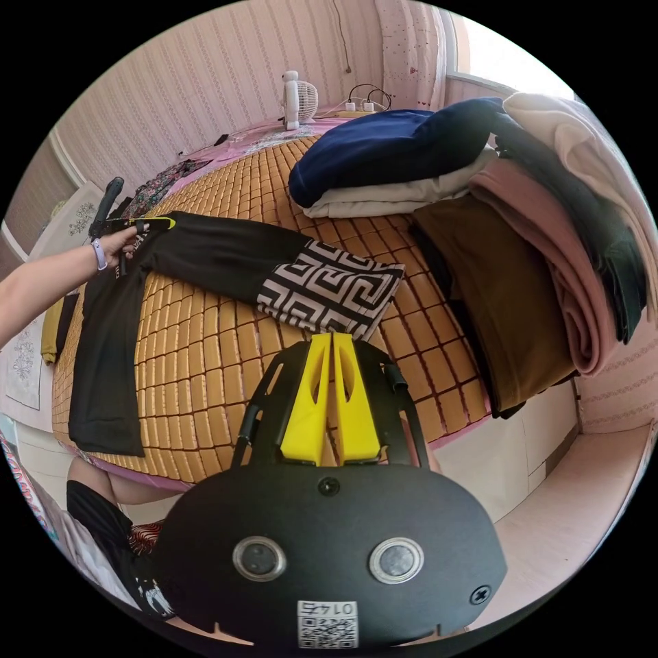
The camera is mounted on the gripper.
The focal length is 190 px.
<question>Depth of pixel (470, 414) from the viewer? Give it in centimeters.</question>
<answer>About 15 centimeters</answer>
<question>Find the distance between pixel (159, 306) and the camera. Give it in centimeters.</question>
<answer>About 24 centimeters</answer>
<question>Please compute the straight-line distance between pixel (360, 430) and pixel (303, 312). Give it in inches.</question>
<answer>About 6 inches</answer>
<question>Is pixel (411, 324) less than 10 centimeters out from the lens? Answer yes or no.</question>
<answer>No</answer>
